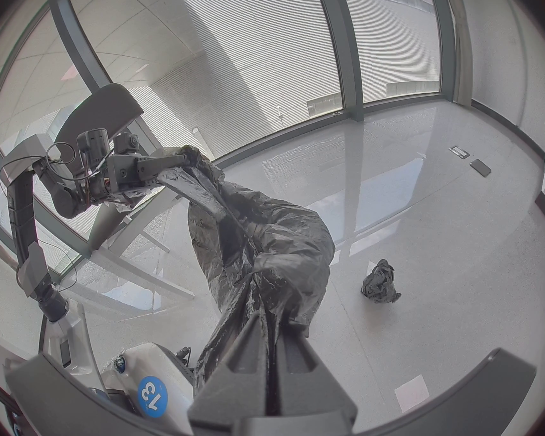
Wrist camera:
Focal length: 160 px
- What's farther from the viewpoint: the surface at (214, 157) or the surface at (168, 235)? Tell me briefly.
- The surface at (214, 157) is deeper.
- What's farther from the viewpoint: the surface at (269, 183) or the surface at (343, 113)? Tell me briefly.
- The surface at (343, 113) is deeper.
- What's farther from the viewpoint: the surface at (356, 182) or the surface at (385, 338)? Tell me briefly.
- The surface at (356, 182) is deeper.
- What distance separates the surface at (168, 235) from the surface at (214, 157)? No need to be exact. Tell me briefly.
- About 0.64 metres.
- What's the depth to the surface at (253, 89)? No need to be exact. Tell me briefly.
- Maybe 0.91 metres.
- How far does the surface at (343, 113) sit from the surface at (385, 338)? No need to be exact. Tell me briefly.
- That's roughly 1.37 metres.
